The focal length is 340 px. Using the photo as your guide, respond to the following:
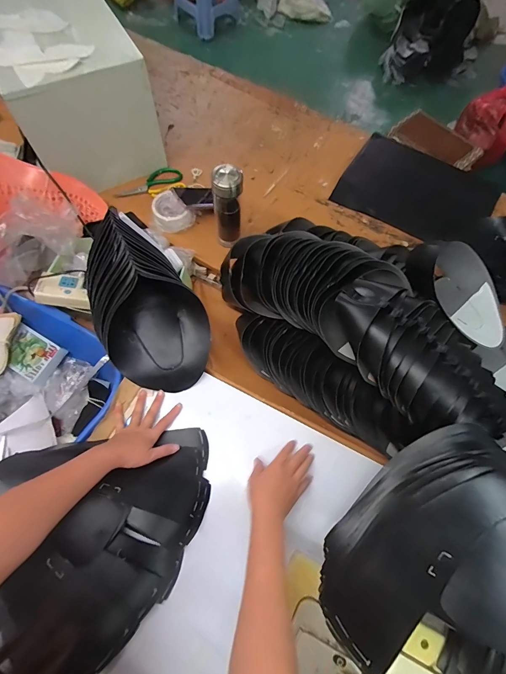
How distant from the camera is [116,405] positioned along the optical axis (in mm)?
623

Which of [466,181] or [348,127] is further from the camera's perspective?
[466,181]

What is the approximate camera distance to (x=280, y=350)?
2.291 feet

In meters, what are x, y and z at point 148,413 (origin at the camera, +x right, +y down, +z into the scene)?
(-0.191, 0.140, 0.617)

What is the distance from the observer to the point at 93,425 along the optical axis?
1.987ft

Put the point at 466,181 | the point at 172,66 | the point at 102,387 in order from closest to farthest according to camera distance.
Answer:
the point at 102,387, the point at 172,66, the point at 466,181

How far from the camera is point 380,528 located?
410mm

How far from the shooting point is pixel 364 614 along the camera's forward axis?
0.39m

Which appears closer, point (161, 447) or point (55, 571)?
point (55, 571)

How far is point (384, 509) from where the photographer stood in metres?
0.42

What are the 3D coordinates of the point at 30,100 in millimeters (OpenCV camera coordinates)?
(-454, -483, 687)

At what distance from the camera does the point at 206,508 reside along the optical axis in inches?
22.75

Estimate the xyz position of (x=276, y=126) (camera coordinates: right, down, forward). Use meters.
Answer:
(0.076, -0.673, 1.072)

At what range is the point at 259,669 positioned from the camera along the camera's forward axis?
0.33 m

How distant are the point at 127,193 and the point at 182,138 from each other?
0.900 ft

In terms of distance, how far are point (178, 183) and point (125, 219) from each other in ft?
0.92

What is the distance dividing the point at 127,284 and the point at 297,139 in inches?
30.86

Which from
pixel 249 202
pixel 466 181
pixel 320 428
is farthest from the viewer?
pixel 466 181

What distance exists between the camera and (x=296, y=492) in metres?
0.56

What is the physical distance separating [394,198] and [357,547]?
0.96m

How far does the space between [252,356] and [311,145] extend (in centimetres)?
71.9

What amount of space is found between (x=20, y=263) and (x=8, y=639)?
64.5 centimetres

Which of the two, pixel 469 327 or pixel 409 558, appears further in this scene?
pixel 469 327
